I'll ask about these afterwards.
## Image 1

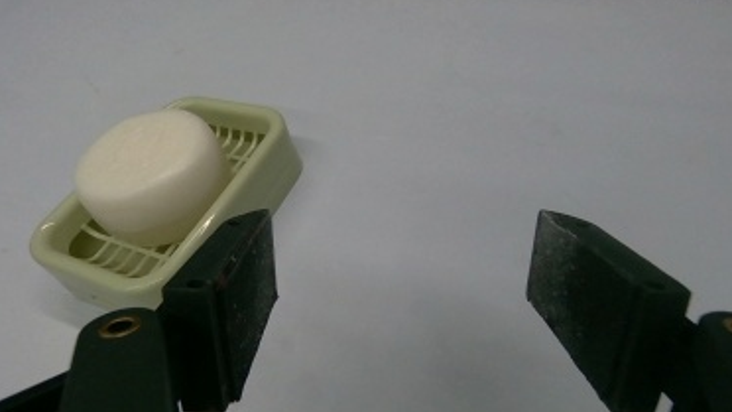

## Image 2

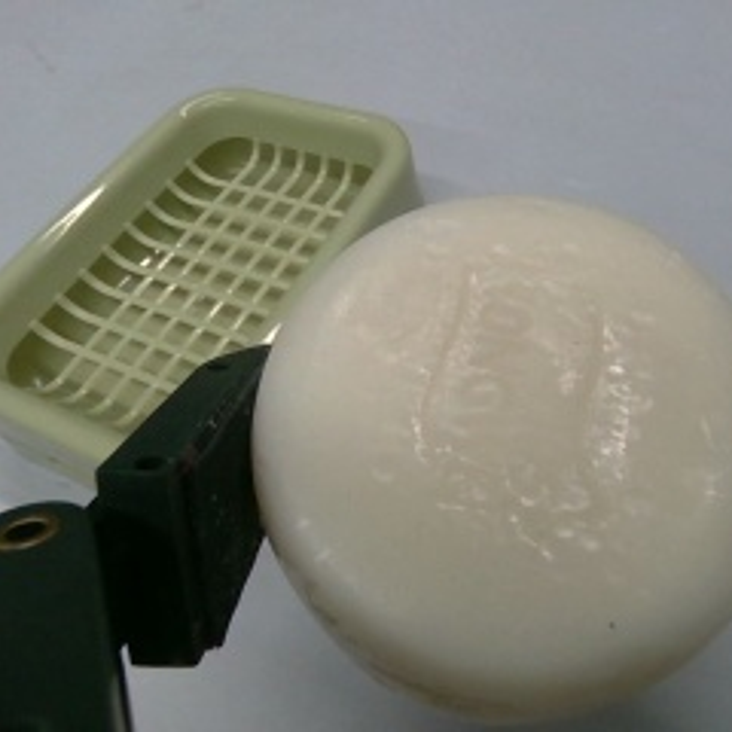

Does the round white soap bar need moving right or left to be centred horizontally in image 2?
left
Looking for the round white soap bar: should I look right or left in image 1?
left
